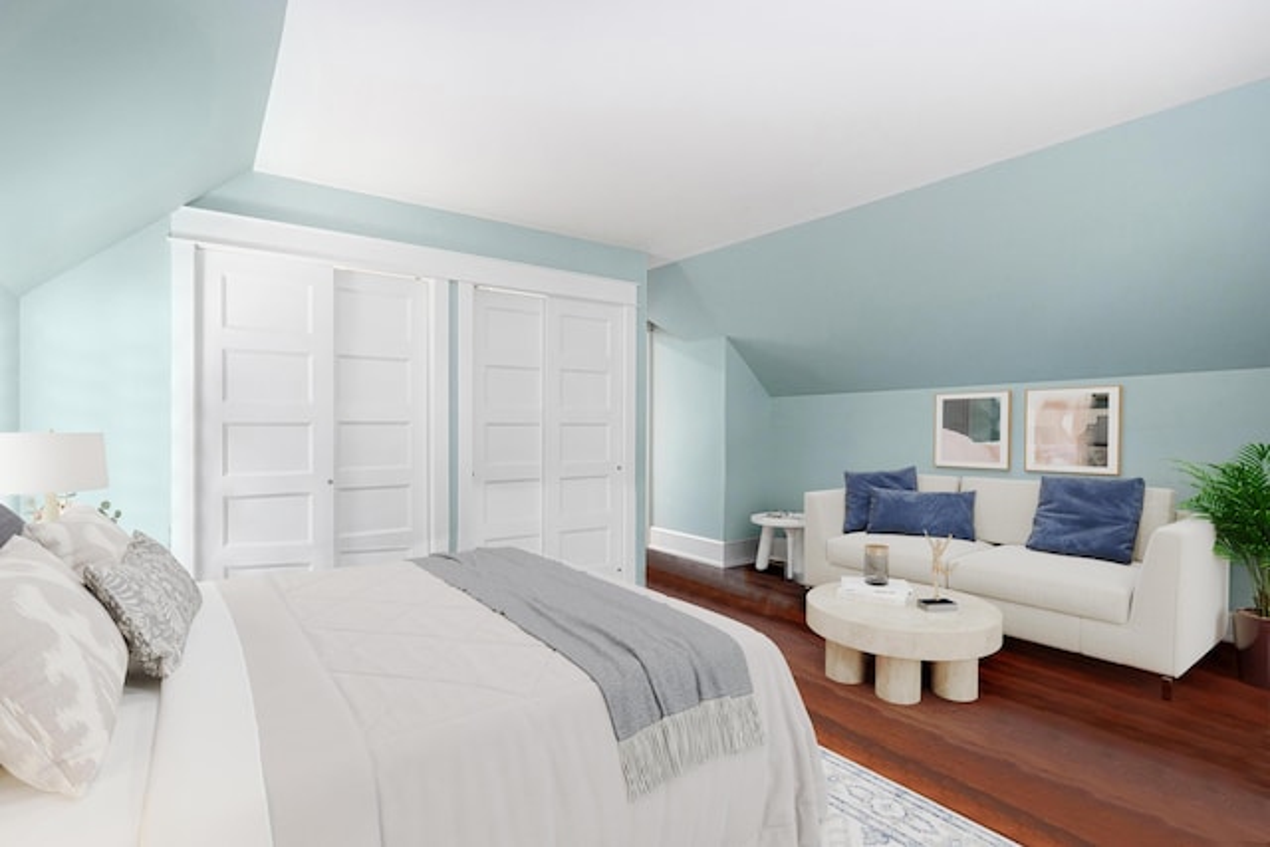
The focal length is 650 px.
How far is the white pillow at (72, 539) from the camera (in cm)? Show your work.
Opposite edges: (26, 530), (131, 538)
True size ≈ 28.2 cm
Size in the image = √((131 − 26)² + (538 − 530)²) = 105 px
Distance from the camera = focal length × true size ÷ size in the image = 650 × 28.2 ÷ 105 = 174.6 cm
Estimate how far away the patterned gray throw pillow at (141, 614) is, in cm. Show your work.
Opposite edges: (100, 563), (161, 679)
True size ≈ 30.6 cm
Size in the image = √((161 − 100)² + (679 − 563)²) = 131 px
Distance from the camera = focal length × true size ÷ size in the image = 650 × 30.6 ÷ 131 = 151.8 cm
